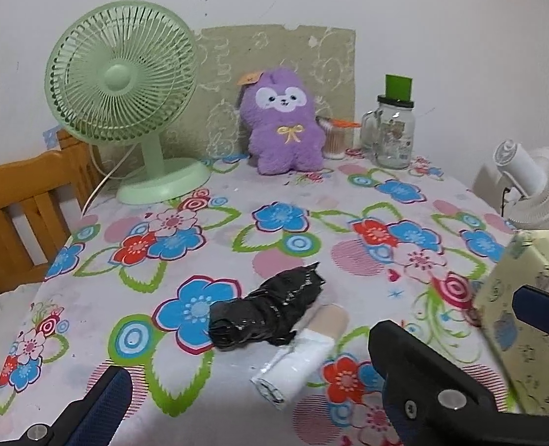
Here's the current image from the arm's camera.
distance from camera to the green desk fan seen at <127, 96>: 33.4 centimetres
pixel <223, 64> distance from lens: 54.1 centimetres
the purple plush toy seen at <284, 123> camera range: 50.3 centimetres
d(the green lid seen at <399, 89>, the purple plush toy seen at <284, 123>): 22.7 centimetres
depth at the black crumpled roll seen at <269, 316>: 20.8 centimetres
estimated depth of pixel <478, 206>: 44.2 centimetres
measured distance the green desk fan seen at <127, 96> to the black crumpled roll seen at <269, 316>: 32.4 centimetres
